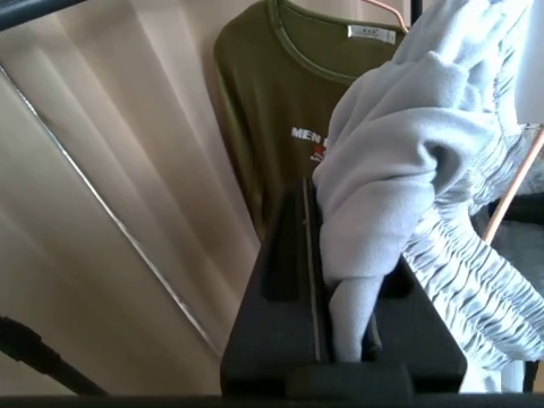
[request] How far is point column 108, row 269 from point column 59, row 315? Report lengths in centimeters. Answer in a sentence.
[reply] I get 11.9 cm.
[request] Range to point column 59, row 315? Report lengths in centimeters. Tell me briefly.
[reply] Looks like 70.7 cm.
[request] Guess how far point column 368, row 60 is from the lens. Report lengths in centimeters. Answer in a sentence.
[reply] Its depth is about 56.2 cm.
[request] Where along the depth axis is point column 87, row 329, counting from the camera? Report lengths in centimeters. Tell me briefly.
[reply] 75.0 cm, roughly.
[request] Which is the closer of the two, point column 227, row 100 or point column 100, row 87? Answer in a sentence.
[reply] That would be point column 100, row 87.
[request] Could you estimate how far point column 195, row 351 is from the camera? Report lengths in centimeters. Tell me briefly.
[reply] 97.7 cm, roughly.
[request] How far is point column 195, row 351 away from point column 100, row 87? Report lengths in centimeters. Tell me briefly.
[reply] Roughly 69.4 cm in a straight line.
[request] Estimate how far from the lens point column 108, row 269 is. Report lengths in centimeters. Tell me briefly.
[reply] Somewhere near 72.4 cm.
